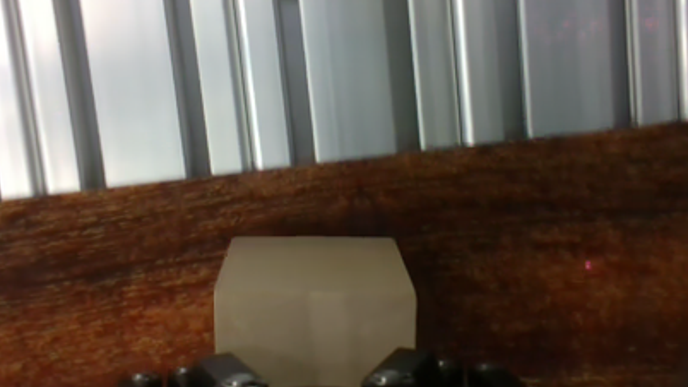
Looking at this photo, what's the depth of point x=163, y=36? 282 mm
How far is point x=483, y=173 from where the picture was taken? 289 mm
From the camera's point of view, is point x=302, y=112 more than 120 mm away? (yes/no) Yes
